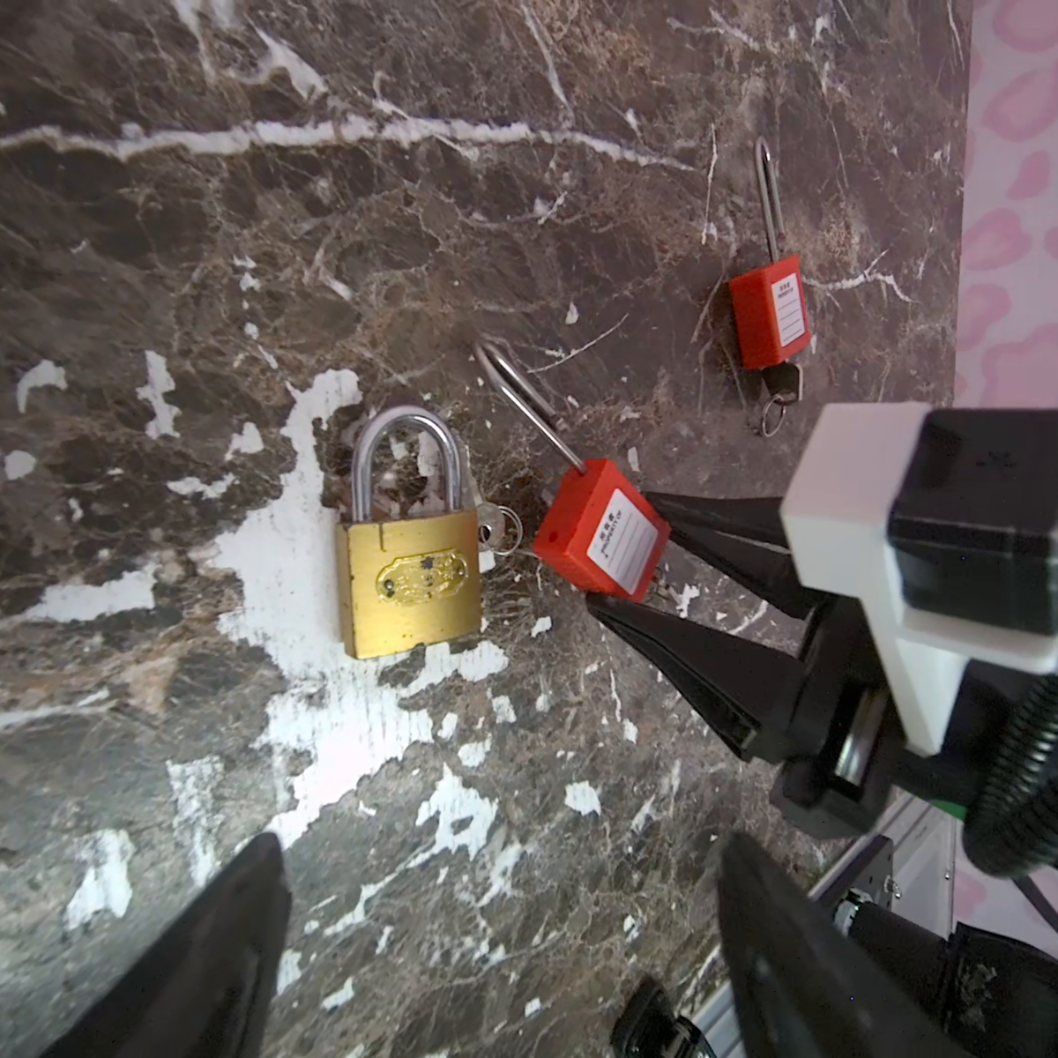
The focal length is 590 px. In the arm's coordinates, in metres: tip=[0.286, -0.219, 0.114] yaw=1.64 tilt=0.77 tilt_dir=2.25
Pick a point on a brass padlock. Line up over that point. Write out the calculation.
Brass padlock: at (410, 582)
Where the gripper would land: (264, 695)
Gap right in the image ≈ 0.039 m
Gap up in the image ≈ 0.030 m
Image right, in the arm's axes = (cos(yaw), sin(yaw)) = (cos(1.64), sin(1.64)) = (-0.069, 0.998)
Image up, in the arm's axes = (-sin(yaw), cos(yaw)) = (-0.998, -0.069)
Move = gap right × image right + gap up × image up = 0.039 × (-0.069, 0.998) + 0.030 × (-0.998, -0.069) = (-0.033, 0.037) m
Goal = tip + move = (0.286, -0.219) + (-0.033, 0.037) = (0.253, -0.182) m
Distance to move = √((-0.033)² + 0.037²) = 0.050 m
Lined up before moving (within 0.02 m)? 0.050 ≥ 0.02, so no
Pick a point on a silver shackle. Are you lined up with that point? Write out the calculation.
Silver shackle: at (398, 416)
Where the gripper would land: (264, 695)
Gap right in the image ≈ 0.038 m
Gap up in the image ≈ 0.079 m
Image right, in the arm's axes = (cos(yaw), sin(yaw)) = (cos(1.64), sin(1.64)) = (-0.069, 0.998)
Image up, in the arm's axes = (-sin(yaw), cos(yaw)) = (-0.998, -0.069)
Move = gap right × image right + gap up × image up = 0.038 × (-0.069, 0.998) + 0.079 × (-0.998, -0.069) = (-0.081, 0.032) m
Goal = tip + move = (0.286, -0.219) + (-0.081, 0.032) = (0.205, -0.187) m
Distance to move = √((-0.081)² + 0.032²) = 0.087 m
Lined up (within 0.02 m)? 0.087 ≥ 0.02, so no
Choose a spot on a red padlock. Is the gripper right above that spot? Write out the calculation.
Red padlock: at (604, 534)
Where the gripper would land: (264, 695)
Gap right in the image ≈ 0.108 m
Gap up in the image ≈ 0.042 m
Image right, in the arm's axes = (cos(yaw), sin(yaw)) = (cos(1.64), sin(1.64)) = (-0.069, 0.998)
Image up, in the arm's axes = (-sin(yaw), cos(yaw)) = (-0.998, -0.069)
Move = gap right × image right + gap up × image up = 0.108 × (-0.069, 0.998) + 0.042 × (-0.998, -0.069) = (-0.049, 0.105) m
Goal = tip + move = (0.286, -0.219) + (-0.049, 0.105) = (0.237, -0.114) m
Distance to move = √((-0.049)² + 0.105²) = 0.116 m
Lined up (within 0.02 m)? 0.116 ≥ 0.02, so no
